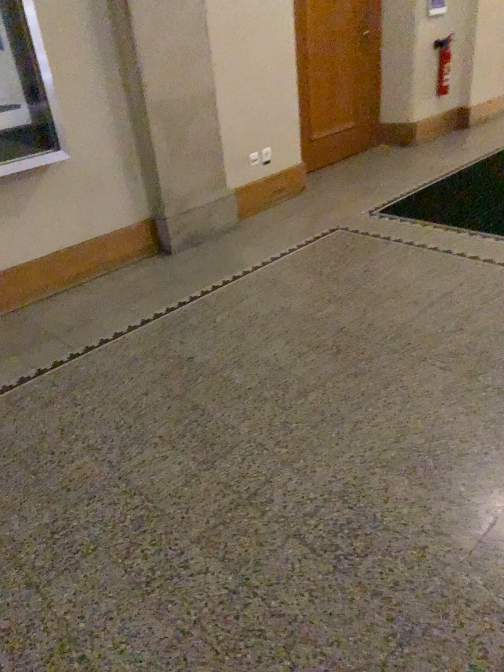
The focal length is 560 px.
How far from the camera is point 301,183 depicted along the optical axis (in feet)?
14.8

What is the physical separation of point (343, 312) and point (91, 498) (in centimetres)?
146

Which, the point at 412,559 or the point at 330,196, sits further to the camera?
the point at 330,196

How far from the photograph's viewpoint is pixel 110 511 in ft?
5.68

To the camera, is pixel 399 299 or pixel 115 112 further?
pixel 115 112

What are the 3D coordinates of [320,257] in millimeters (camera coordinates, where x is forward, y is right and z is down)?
(3275, 410, -422)

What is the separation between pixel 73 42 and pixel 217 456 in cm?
230

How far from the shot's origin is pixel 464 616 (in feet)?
4.39

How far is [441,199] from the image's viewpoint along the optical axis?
12.9 feet

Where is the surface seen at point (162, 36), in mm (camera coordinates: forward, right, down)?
(3111, -494, -1636)

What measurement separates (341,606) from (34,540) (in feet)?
3.03

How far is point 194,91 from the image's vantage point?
3367 millimetres

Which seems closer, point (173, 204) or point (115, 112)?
point (115, 112)

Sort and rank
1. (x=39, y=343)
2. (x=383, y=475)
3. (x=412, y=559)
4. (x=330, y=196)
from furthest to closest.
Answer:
(x=330, y=196) → (x=39, y=343) → (x=383, y=475) → (x=412, y=559)

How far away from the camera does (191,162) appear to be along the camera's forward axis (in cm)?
351

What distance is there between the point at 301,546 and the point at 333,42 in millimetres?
4464

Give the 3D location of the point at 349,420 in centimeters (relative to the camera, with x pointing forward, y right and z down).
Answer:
(200, 35, 33)

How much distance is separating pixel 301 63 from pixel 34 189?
2.44m

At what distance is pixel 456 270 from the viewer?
2.96 m

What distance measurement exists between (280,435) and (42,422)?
937 millimetres

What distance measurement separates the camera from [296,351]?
2420 millimetres

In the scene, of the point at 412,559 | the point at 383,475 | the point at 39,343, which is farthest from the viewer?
the point at 39,343

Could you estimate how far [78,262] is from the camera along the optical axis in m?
3.27
